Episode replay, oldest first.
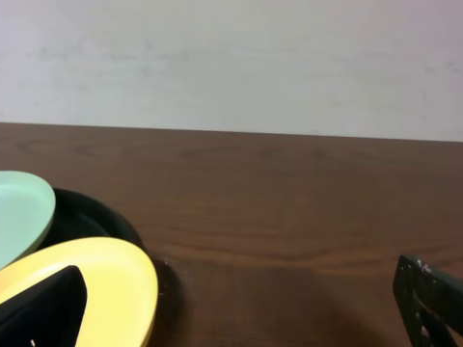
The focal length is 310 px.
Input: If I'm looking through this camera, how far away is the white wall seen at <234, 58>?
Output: roughly 54.2 cm
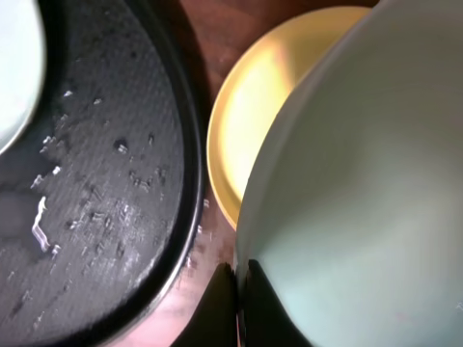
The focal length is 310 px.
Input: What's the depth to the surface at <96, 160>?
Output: roughly 22.5 cm
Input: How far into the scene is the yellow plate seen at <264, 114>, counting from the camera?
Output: roughly 22.0 cm
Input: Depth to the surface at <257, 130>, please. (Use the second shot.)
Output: roughly 22.3 cm
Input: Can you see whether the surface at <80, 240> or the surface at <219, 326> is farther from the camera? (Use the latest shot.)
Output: the surface at <80, 240>
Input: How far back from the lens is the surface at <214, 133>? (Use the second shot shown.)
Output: roughly 21.2 cm
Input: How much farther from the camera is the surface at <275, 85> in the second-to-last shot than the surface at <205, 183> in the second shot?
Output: 32.3 cm
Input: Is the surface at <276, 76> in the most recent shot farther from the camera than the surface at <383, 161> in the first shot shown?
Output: no
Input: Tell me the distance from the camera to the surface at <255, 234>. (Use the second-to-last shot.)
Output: roughly 36.0 cm
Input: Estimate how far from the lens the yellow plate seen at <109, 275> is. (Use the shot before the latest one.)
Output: roughly 27.8 cm
